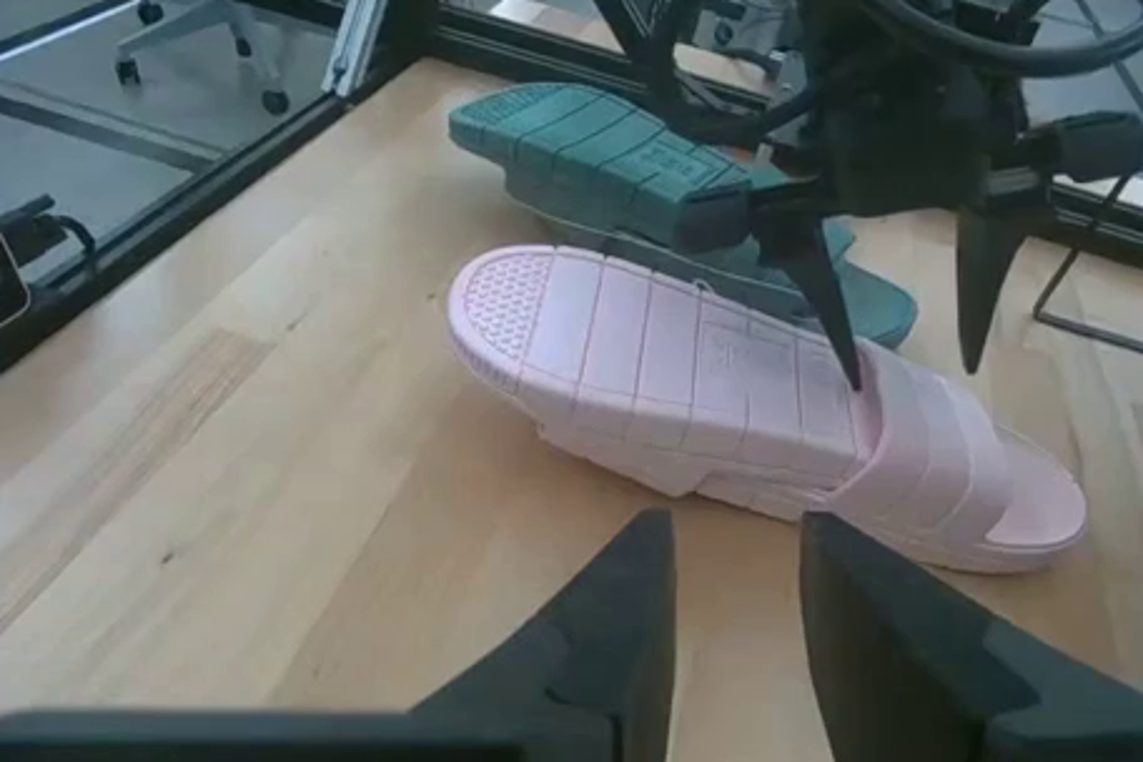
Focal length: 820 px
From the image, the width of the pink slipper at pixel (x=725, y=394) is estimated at 9 centimetres.
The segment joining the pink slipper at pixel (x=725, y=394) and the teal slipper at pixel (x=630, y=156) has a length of 20 centimetres.
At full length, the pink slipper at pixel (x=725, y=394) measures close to 32 centimetres.
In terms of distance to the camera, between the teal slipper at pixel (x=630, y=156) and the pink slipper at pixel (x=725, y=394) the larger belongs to the teal slipper.
